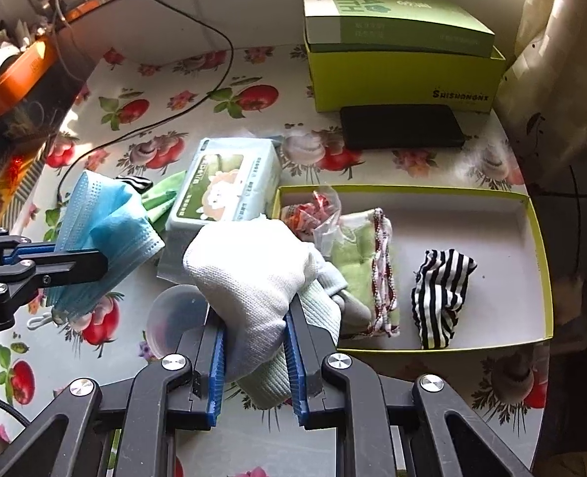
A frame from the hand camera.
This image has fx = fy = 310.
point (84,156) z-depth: 17.3 in
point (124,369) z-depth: 10.6 in
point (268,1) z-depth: 15.7 in
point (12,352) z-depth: 11.2 in
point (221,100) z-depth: 17.5 in
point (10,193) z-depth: 17.7 in
